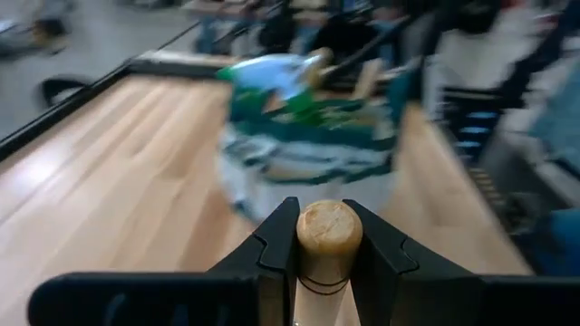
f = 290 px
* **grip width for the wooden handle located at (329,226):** 1.6 cm
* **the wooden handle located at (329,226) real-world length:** 2.9 cm
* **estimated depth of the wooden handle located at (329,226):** 8.2 cm
